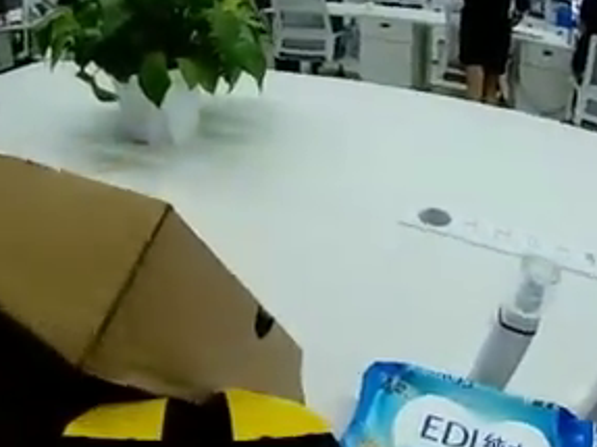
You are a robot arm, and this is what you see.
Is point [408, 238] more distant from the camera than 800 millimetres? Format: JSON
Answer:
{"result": false}
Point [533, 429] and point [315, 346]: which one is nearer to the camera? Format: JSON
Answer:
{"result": "point [533, 429]"}
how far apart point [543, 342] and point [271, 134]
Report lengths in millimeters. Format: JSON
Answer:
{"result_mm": 545}
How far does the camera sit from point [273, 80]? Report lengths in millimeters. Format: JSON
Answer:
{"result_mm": 1060}
